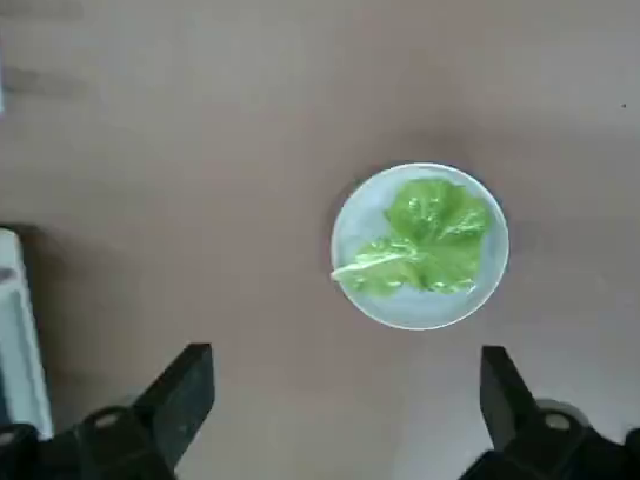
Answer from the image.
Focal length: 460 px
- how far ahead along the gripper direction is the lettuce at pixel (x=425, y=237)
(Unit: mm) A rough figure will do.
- 329 millimetres
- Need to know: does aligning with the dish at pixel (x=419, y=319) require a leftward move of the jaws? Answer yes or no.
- No
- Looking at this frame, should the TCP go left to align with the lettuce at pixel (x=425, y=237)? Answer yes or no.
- No
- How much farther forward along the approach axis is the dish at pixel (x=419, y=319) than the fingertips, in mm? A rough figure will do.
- 335 millimetres
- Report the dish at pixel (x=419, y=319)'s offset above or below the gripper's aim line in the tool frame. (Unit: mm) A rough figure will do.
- Down: 119 millimetres
